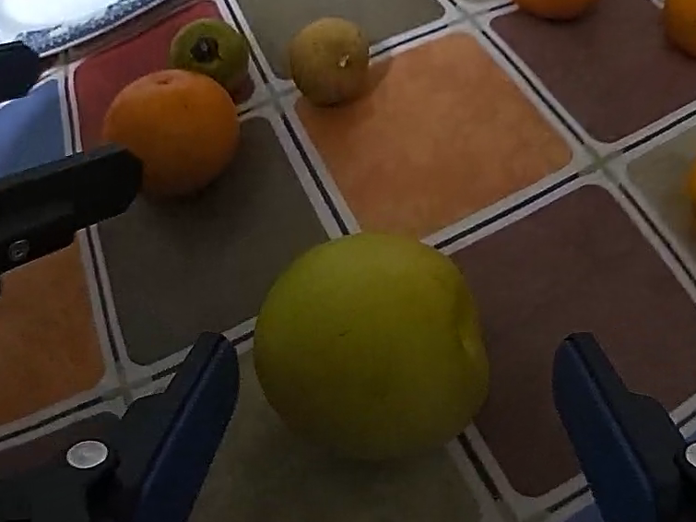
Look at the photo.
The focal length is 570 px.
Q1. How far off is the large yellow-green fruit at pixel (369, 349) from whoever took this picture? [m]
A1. 0.100 m

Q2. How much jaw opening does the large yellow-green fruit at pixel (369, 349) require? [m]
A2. 0.046 m

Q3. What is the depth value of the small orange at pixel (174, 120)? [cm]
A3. 15.1 cm

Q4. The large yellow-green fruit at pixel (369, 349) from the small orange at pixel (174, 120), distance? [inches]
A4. 3.6 in

